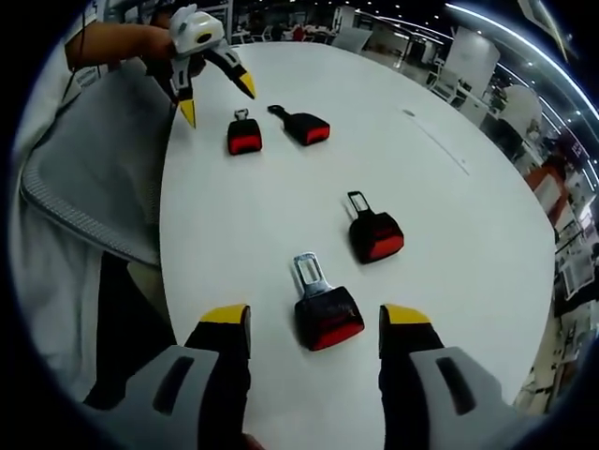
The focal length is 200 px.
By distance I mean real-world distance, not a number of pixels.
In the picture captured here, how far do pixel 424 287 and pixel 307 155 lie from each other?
0.830ft

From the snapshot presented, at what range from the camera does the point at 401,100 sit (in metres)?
0.569

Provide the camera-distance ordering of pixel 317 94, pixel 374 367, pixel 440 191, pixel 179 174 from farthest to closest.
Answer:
pixel 317 94 > pixel 440 191 > pixel 179 174 > pixel 374 367

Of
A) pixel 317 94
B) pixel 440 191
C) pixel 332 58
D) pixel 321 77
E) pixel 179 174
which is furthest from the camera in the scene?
pixel 332 58

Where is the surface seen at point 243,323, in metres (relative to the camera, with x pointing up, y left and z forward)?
(-0.048, 0.030, 0.085)

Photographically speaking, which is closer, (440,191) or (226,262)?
(226,262)

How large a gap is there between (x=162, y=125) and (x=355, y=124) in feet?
1.420

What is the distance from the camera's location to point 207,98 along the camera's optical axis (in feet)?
1.301

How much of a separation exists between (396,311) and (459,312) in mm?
194

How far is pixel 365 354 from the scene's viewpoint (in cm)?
15.5

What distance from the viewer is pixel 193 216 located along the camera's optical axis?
214 mm

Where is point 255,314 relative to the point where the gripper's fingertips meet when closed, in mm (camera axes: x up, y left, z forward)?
(-21, 51, 41)

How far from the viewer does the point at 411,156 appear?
1.171 feet

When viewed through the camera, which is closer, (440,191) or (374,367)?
(374,367)

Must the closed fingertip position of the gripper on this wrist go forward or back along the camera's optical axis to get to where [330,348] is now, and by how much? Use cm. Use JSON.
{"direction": "forward", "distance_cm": 3.2}

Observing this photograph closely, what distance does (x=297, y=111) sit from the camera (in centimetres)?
38.3

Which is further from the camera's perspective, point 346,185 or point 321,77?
point 321,77

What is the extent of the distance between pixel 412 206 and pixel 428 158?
0.193m

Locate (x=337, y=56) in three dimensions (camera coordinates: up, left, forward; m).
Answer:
(0.966, -0.183, 0.828)

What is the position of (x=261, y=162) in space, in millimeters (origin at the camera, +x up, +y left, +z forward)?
(92, 65, 279)

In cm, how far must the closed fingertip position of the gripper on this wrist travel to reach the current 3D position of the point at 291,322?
5.3

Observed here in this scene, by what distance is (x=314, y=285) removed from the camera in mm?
183

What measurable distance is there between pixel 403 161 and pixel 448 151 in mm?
247

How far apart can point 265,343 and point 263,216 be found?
5.47 inches

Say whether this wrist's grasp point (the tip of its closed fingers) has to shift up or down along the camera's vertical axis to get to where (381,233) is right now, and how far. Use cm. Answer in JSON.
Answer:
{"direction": "up", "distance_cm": 5.3}

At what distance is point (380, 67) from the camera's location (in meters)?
0.871

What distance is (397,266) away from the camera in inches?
8.36
